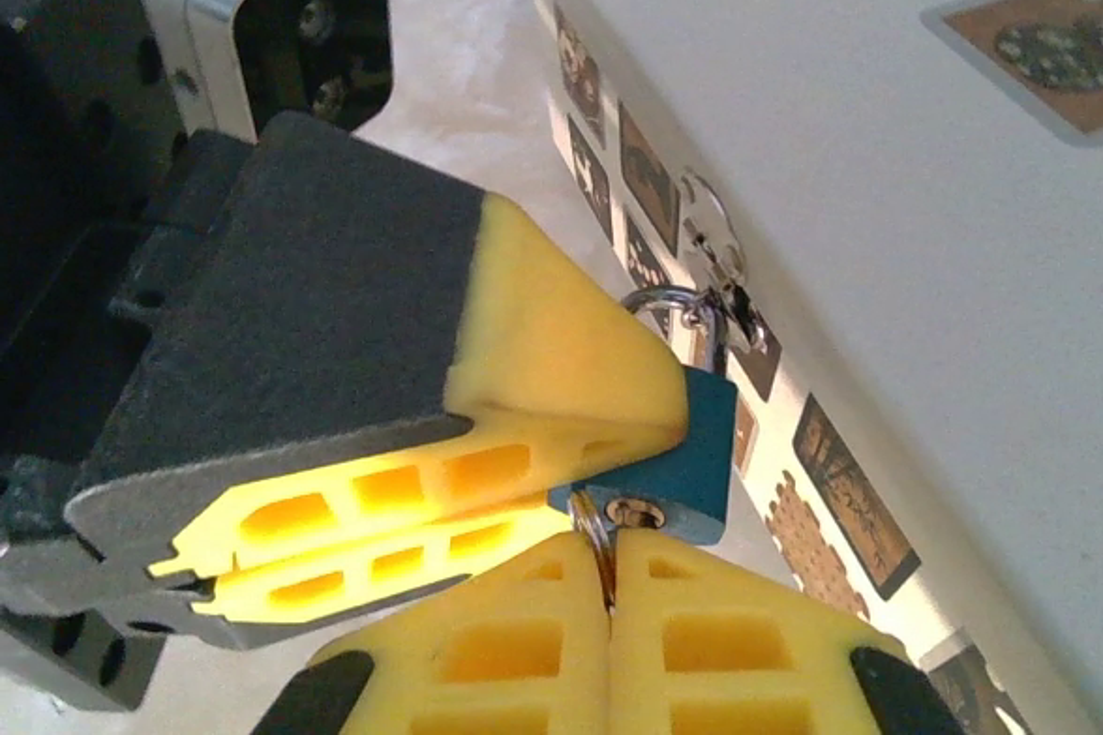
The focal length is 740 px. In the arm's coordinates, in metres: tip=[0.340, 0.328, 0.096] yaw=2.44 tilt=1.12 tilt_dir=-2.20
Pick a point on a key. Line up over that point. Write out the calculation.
Key: pixel (603, 548)
Going straight down, the gripper lands at: (605, 571)
Error right in the image ~ 0.001 m
Error up in the image ~ -0.001 m
Image right, in the arm's axes = (cos(yaw), sin(yaw)) = (cos(2.44), sin(2.44)) = (-0.764, 0.645)
Image up, in the arm's axes = (-sin(yaw), cos(yaw)) = (-0.645, -0.764)
Move = error right * image right + error up * image up = 0.001 * (-0.764, 0.645) + (-0.001) * (-0.645, -0.764) = (0.000, 0.001) m
Target = tip + move = (0.340, 0.328) + (0.000, 0.001) = (0.340, 0.329) m
Distance to move = sqrt(0.000**2 + 0.001**2) = 0.001 m
Lined up before moving (within 0.02 m)? 0.001 < 0.02, so yes
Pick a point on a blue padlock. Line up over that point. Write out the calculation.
Blue padlock: pixel (689, 450)
Going straight down, the gripper lands at: (605, 571)
Error right in the image ~ 0.011 m
Error up in the image ~ 0.016 m
Image right, in the arm's axes = (cos(yaw), sin(yaw)) = (cos(2.44), sin(2.44)) = (-0.764, 0.645)
Image up, in the arm's axes = (-sin(yaw), cos(yaw)) = (-0.645, -0.764)
Move = error right * image right + error up * image up = 0.011 * (-0.764, 0.645) + 0.016 * (-0.645, -0.764) = (-0.019, -0.005) m
Target = tip + move = (0.340, 0.328) + (-0.019, -0.005) = (0.321, 0.323) m
Distance to move = sqrt((-0.019)**2 + (-0.005)**2) = 0.01965 m
Lined up before moving (within 0.02 m)? 0.01965 < 0.02, so yes
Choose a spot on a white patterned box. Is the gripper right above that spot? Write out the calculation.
White patterned box: pixel (901, 154)
Going straight down, the gripper lands at: (605, 571)
Error right in the image ~ 0.050 m
Error up in the image ~ 0.062 m
Image right, in the arm's axes = (cos(yaw), sin(yaw)) = (cos(2.44), sin(2.44)) = (-0.764, 0.645)
Image up, in the arm's axes = (-sin(yaw), cos(yaw)) = (-0.645, -0.764)
Move = error right * image right + error up * image up = 0.050 * (-0.764, 0.645) + 0.062 * (-0.645, -0.764) = (-0.078, -0.015) m
Target = tip + move = (0.340, 0.328) + (-0.078, -0.015) = (0.262, 0.313) m
Distance to move = sqrt((-0.078)**2 + (-0.015)**2) = 0.079 m
Lined up (within 0.02 m)? 0.079 >= 0.02, so no
